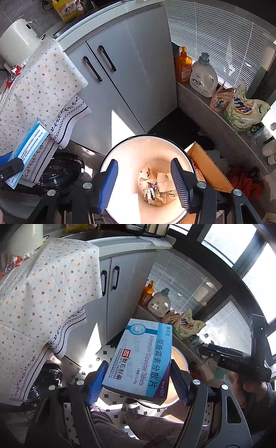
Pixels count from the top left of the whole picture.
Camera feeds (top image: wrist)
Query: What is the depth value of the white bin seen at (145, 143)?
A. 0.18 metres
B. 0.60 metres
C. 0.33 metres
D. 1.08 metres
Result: C.
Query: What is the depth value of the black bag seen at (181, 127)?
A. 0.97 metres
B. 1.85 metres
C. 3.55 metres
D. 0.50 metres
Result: A.
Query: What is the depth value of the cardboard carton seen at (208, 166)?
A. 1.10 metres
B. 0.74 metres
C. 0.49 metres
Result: C.
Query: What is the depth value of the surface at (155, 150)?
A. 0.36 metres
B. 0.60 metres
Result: A.
